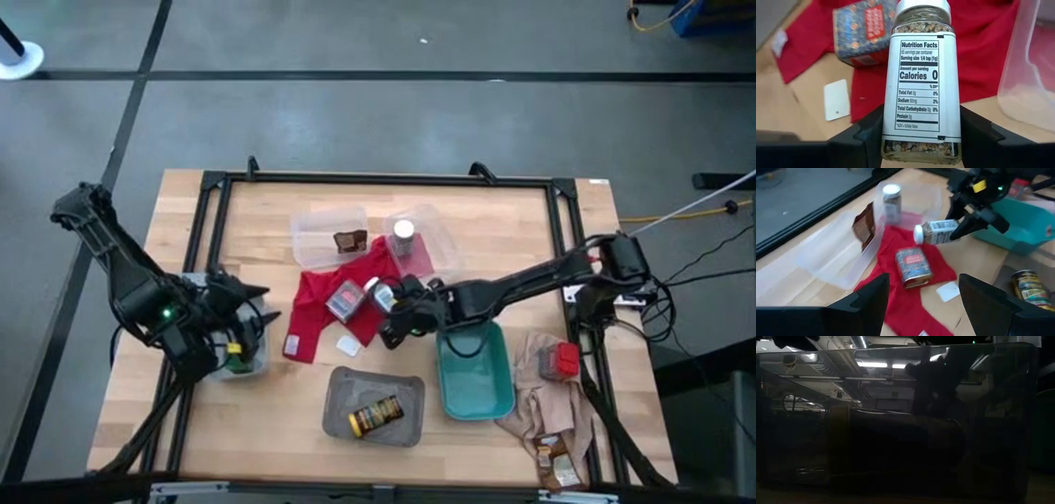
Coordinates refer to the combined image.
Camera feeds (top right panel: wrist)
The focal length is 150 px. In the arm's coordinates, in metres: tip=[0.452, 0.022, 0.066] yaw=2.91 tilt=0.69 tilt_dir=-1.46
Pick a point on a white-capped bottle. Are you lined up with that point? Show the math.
White-capped bottle: at (920, 84)
Spot straight below the gripper: (919, 109)
Gap right in the picture ~ 0.005 m
Gap up in the picture ~ 0.012 m
Picture right, in the arm's axes = (cos(yaw), sin(yaw)) = (cos(2.91), sin(2.91)) = (-0.973, 0.230)
Picture up, in the arm's axes = (-sin(yaw), cos(yaw)) = (-0.230, -0.973)
Move = gap right * picture right + gap up * picture up = 0.005 * (-0.973, 0.230) + 0.012 * (-0.230, -0.973) = (-0.008, -0.011) m
Goal = tip + move = (0.452, 0.022) + (-0.008, -0.011) = (0.444, 0.011) m
Distance to move = sqrt((-0.008)**2 + (-0.011)**2) = 0.014 m
Lined up (within 0.02 m)? 0.014 < 0.02, so yes
